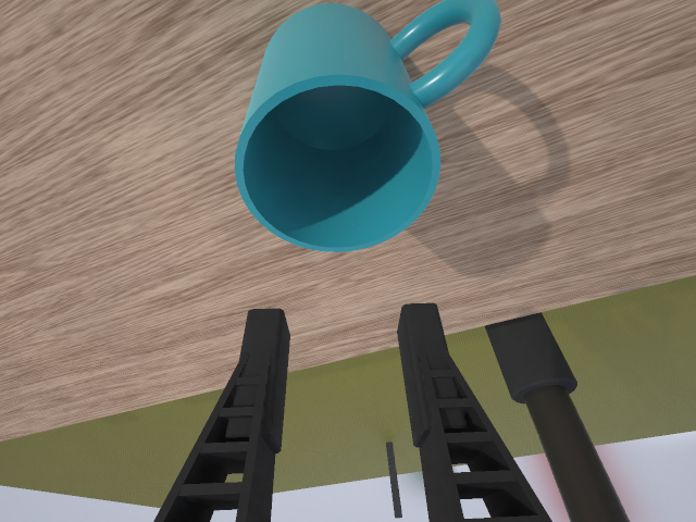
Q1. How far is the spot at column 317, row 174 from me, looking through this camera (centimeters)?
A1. 19.1 centimeters

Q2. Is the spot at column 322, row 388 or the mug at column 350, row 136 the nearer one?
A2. the mug at column 350, row 136

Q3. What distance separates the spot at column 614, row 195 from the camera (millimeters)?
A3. 256 millimeters

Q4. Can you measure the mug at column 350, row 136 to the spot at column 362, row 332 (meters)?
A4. 0.232 meters

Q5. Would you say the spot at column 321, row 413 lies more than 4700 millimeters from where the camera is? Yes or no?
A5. no

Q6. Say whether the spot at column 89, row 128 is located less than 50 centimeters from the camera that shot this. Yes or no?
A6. yes

